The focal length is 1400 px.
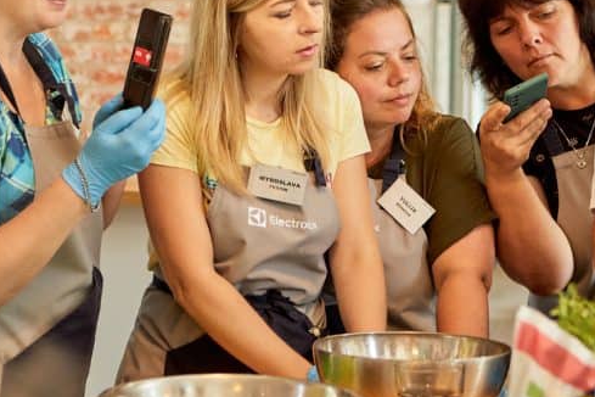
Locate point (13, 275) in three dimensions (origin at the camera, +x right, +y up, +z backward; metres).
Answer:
(-0.43, -0.12, -2.15)

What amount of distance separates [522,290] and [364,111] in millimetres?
2326

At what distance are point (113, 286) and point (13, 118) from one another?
2.30 m

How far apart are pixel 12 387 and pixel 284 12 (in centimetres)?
78

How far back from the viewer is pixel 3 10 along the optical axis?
2.30 m

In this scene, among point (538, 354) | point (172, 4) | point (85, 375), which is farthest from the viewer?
point (172, 4)

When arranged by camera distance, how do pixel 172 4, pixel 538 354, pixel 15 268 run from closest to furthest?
pixel 538 354 → pixel 15 268 → pixel 172 4

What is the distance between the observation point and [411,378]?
69.6 inches

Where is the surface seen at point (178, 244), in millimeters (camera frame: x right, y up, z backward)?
(-195, -74, -2313)

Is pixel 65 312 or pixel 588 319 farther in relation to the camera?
pixel 65 312

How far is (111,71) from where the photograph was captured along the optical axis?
197 inches

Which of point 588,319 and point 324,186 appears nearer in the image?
point 588,319

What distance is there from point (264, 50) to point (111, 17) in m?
2.67

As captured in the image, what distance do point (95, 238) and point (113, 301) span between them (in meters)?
2.09

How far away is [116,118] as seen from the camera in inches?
85.3

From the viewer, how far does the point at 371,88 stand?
8.72ft

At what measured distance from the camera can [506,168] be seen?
256 cm

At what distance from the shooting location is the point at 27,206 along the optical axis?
2261 millimetres

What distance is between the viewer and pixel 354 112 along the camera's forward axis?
2.53 m

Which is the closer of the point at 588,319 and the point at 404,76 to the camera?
the point at 588,319

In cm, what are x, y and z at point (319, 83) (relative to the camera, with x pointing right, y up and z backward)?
(4, 21, -249)

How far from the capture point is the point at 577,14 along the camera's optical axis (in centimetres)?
282

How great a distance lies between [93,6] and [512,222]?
275 cm
